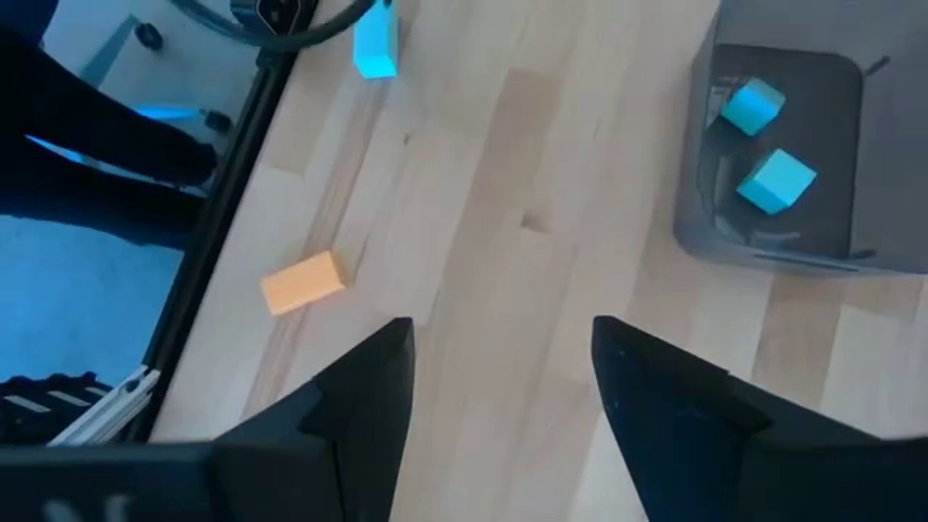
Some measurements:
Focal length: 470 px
Determine the physical width of the orange block seen at (308, 282). 0.032 m
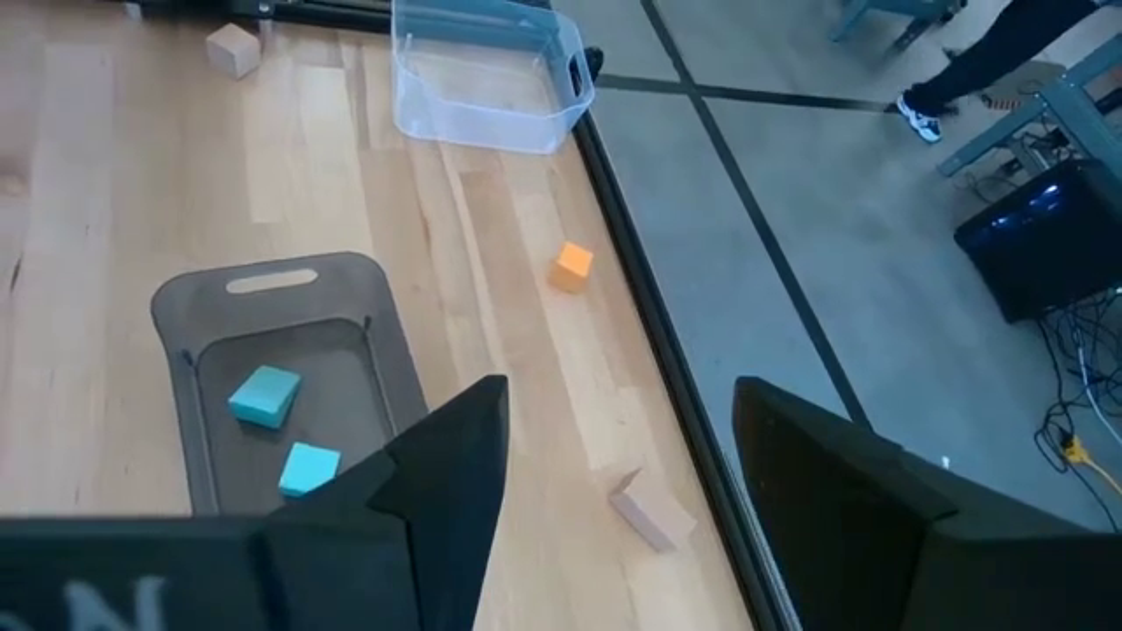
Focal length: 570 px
Determine the physical width of the tan wood-coloured block seen at (644, 502). 0.040 m
